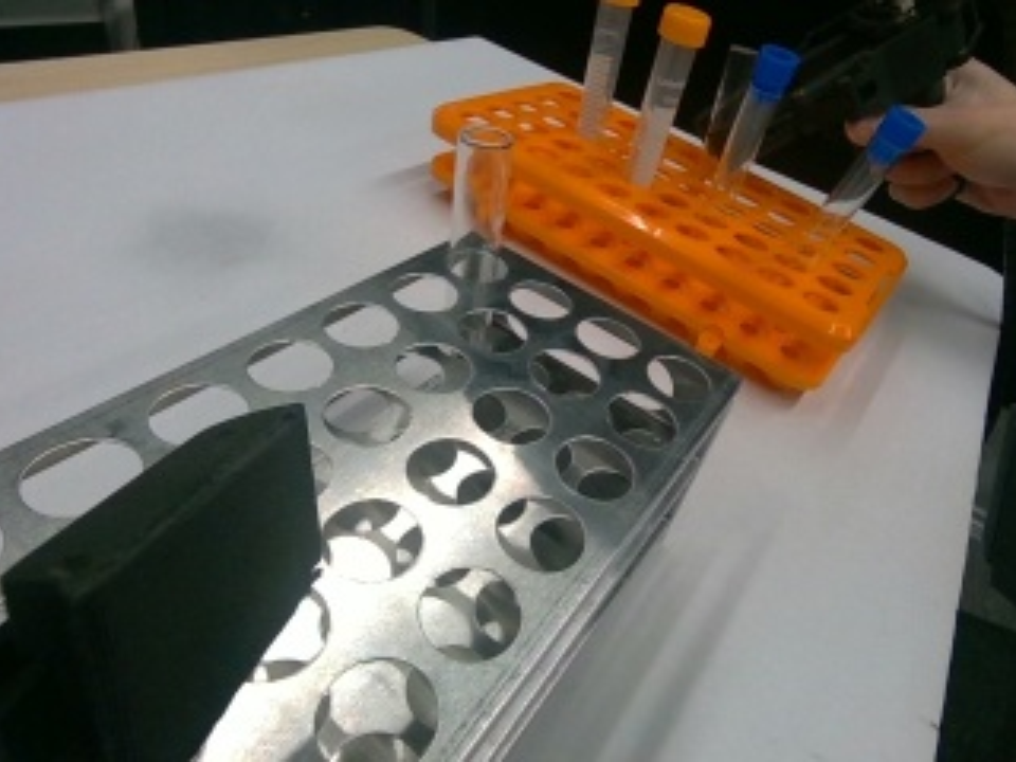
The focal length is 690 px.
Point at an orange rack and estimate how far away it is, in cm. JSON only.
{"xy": [706, 261], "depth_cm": 30.7}
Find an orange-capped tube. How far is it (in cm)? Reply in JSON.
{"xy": [655, 119], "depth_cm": 32.1}
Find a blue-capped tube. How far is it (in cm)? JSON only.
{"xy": [776, 61], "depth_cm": 27.6}
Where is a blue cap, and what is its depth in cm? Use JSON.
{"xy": [896, 134], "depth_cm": 27.1}
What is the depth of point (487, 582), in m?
0.13
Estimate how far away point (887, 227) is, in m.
0.52
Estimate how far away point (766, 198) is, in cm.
38.0
